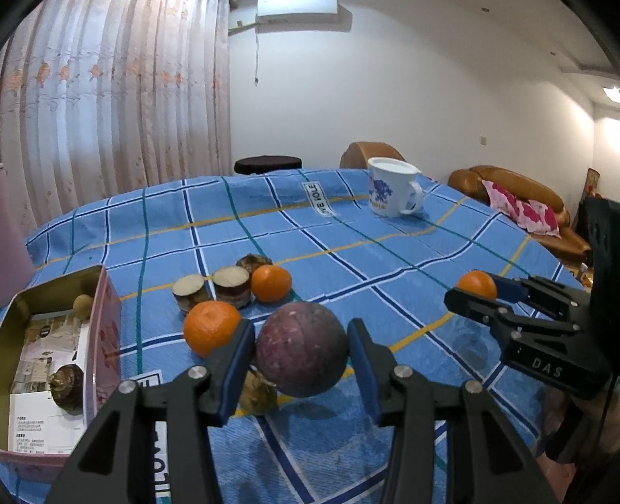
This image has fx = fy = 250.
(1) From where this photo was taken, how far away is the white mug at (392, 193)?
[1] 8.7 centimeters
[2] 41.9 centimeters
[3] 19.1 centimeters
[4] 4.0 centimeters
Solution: 2
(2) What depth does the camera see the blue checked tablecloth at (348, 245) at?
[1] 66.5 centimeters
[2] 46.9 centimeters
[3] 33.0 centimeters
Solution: 3
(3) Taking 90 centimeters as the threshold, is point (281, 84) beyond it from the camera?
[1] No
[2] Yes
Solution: 2
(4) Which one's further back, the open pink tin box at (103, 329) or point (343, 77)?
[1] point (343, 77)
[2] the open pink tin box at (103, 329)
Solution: 1
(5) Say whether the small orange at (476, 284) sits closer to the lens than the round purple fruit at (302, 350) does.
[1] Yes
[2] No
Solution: 2
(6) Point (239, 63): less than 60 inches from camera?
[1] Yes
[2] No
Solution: 2
